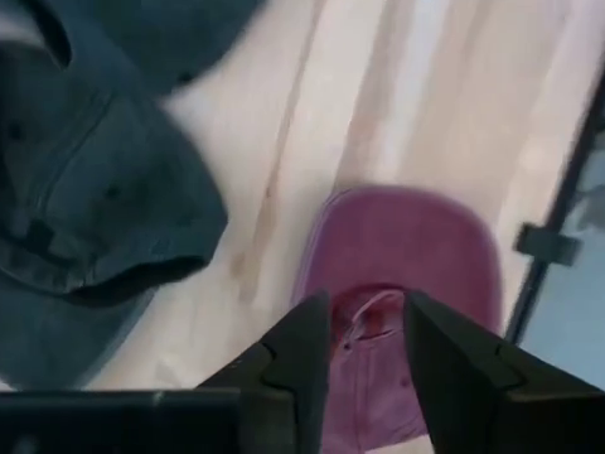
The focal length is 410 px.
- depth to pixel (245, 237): 0.304 meters
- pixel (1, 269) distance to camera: 0.271 meters
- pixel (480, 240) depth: 0.309 meters
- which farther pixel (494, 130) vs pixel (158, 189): pixel (494, 130)
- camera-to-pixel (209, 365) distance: 0.321 meters
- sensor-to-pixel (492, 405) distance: 0.057 meters
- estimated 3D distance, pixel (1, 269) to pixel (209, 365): 0.154 meters
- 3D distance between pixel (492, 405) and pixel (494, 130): 0.300 meters
